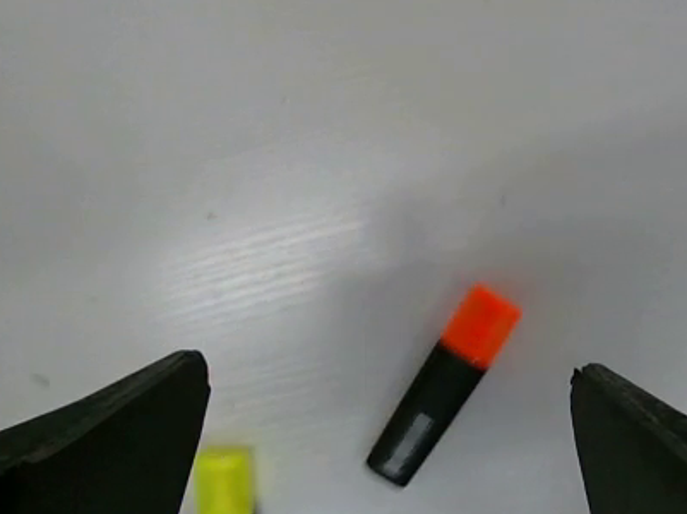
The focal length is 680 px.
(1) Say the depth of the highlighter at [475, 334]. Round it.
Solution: 31 cm
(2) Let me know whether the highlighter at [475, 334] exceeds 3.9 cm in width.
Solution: No
